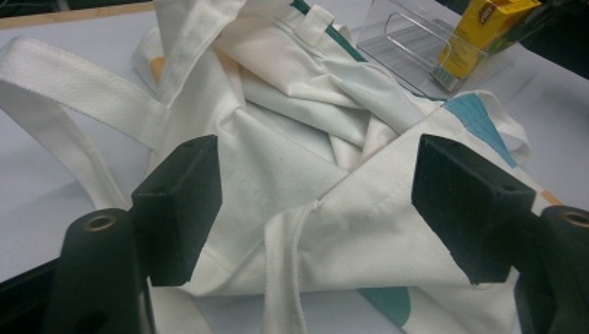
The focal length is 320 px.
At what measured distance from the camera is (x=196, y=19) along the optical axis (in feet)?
0.66

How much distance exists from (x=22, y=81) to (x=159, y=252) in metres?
0.12

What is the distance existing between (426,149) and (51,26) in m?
0.41

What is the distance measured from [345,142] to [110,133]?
200 millimetres

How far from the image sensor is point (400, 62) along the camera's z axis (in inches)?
16.61

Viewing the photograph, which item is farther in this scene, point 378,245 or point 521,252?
point 378,245

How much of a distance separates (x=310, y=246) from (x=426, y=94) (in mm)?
292

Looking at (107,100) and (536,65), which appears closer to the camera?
(107,100)

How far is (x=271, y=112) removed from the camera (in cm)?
30.7

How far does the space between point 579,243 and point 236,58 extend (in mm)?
256

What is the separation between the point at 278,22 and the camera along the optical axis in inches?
11.40

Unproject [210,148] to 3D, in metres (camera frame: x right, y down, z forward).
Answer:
(-0.026, -0.006, 0.099)

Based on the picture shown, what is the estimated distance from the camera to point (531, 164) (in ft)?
1.15

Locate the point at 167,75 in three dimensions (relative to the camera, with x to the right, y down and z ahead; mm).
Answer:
(-81, -58, 201)

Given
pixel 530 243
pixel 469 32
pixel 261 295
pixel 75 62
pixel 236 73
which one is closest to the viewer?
pixel 530 243

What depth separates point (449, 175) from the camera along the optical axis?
8.8 cm

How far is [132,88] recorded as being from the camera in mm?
153

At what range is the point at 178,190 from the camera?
0.07 m

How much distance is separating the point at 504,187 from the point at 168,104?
0.17 metres

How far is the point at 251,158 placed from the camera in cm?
19.7

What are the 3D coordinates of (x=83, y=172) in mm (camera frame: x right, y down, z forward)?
(-143, 4, 213)

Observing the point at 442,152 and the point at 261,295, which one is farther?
the point at 261,295

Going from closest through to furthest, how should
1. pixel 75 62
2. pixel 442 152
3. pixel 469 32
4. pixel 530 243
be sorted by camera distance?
pixel 530 243
pixel 442 152
pixel 75 62
pixel 469 32
